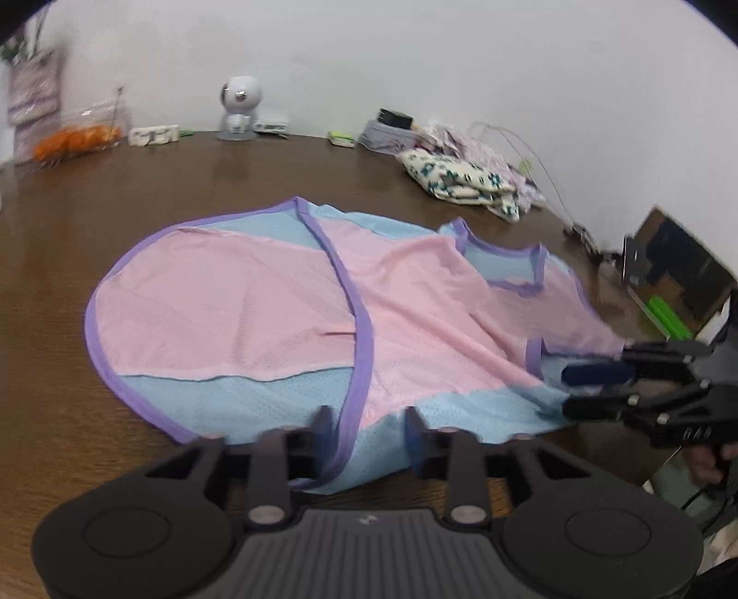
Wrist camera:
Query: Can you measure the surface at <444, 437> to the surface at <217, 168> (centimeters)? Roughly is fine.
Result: Approx. 48 centimeters
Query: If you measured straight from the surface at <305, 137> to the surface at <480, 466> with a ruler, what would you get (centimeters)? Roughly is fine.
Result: Approx. 74 centimeters
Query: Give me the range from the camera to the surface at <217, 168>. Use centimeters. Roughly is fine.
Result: Approx. 41 centimeters
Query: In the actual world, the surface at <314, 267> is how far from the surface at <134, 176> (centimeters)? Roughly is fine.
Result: Approx. 34 centimeters
